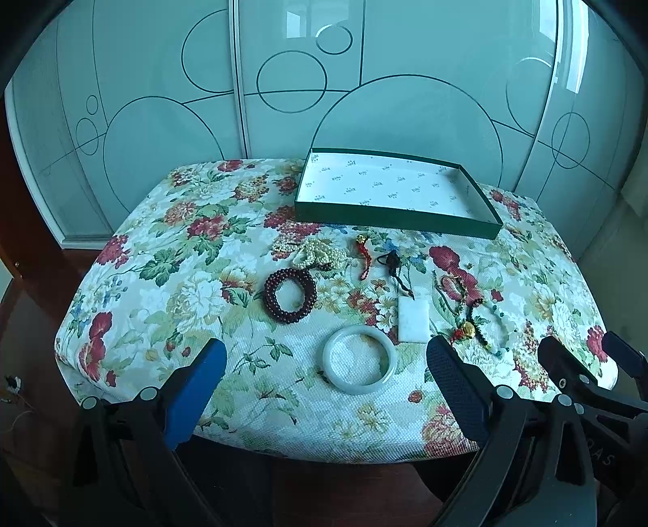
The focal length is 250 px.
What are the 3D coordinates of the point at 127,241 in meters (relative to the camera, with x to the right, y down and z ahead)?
(-0.352, -0.053, 0.333)

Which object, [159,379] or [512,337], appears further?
[512,337]

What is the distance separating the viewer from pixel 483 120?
40.9 cm

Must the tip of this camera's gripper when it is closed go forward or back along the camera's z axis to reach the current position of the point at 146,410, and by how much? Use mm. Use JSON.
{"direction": "back", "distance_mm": 76}

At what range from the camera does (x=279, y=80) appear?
0.405m

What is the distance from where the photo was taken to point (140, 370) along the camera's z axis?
0.654 feet

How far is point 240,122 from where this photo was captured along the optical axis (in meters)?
0.477

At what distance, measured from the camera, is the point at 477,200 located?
1.310 feet

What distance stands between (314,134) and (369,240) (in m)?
0.325

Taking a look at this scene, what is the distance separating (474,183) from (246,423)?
1.736 feet

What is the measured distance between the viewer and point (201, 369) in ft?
0.279

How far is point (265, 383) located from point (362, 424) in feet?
0.310

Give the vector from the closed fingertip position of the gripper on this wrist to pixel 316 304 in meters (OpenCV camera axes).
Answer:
(-0.011, 0.001, 0.136)

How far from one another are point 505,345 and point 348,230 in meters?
0.260

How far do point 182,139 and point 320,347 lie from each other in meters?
0.623

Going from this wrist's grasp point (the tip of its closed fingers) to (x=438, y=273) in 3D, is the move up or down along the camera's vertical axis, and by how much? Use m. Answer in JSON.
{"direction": "up", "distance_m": 0.031}

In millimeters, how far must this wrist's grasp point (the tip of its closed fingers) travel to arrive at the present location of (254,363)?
125

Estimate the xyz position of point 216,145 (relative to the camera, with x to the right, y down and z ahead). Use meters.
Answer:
(-0.279, -0.316, 0.525)

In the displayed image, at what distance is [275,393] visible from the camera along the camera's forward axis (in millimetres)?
201

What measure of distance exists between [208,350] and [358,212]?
281mm

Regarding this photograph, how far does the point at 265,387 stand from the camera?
204 mm

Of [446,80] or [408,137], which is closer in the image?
[446,80]

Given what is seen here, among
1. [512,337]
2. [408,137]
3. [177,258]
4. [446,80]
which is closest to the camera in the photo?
[512,337]

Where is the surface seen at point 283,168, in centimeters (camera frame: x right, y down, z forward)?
(-8.9, -21.2, 47.5)

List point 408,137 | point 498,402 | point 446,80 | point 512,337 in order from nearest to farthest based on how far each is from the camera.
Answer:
point 498,402, point 512,337, point 446,80, point 408,137

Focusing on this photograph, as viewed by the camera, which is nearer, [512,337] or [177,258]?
[512,337]

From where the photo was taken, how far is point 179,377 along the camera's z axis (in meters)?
0.076
